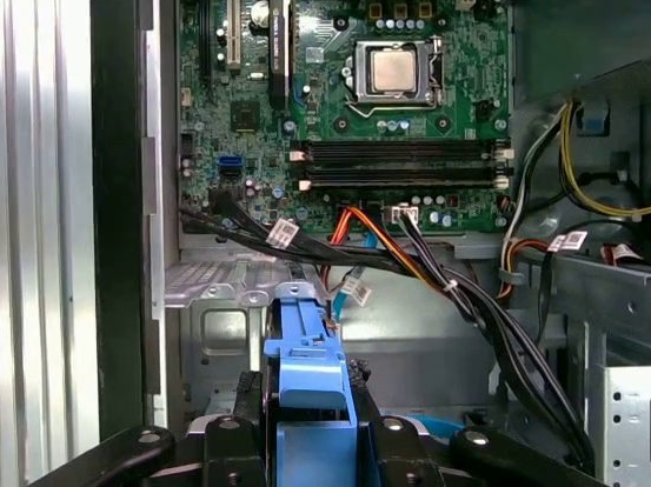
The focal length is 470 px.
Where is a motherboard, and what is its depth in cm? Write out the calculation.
Position in the image: (346, 45)
Endpoints: (180, 77), (509, 77)
Size in pixels = 509 - 180 = 329 px
Real size ≈ 24.3 cm
Distance = focal length * real size / size in pixels = 470 * 24.3 / 329 = 34.7 cm
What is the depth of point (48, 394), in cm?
36.8
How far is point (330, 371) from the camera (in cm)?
12.6
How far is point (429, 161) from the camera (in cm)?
34.0
